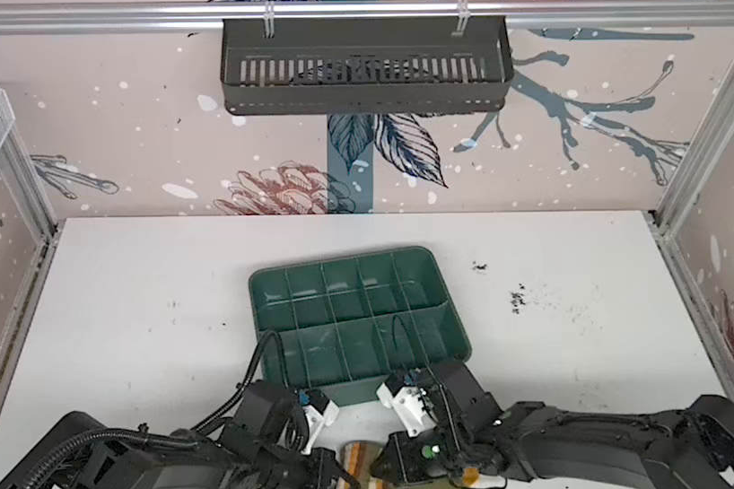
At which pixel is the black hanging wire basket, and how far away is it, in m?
(267, 66), 0.952 m
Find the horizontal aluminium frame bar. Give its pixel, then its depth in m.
(659, 13), 0.932 m
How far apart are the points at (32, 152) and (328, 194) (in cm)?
53.2
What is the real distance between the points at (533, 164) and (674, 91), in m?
0.249
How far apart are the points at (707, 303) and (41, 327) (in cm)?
114.4
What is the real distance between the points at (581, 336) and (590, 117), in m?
0.373
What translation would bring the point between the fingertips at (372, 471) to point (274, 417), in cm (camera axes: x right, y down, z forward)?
-12.6, -10.3, -13.3
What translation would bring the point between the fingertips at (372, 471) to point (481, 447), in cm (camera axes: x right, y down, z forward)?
10.3, -8.4, -19.5
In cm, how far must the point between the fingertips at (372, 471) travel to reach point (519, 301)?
40.4
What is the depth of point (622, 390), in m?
0.997
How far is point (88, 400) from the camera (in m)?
1.002
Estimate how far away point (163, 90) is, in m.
1.064
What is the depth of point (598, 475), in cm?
58.4
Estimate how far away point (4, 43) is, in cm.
98.7
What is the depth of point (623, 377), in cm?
101.4
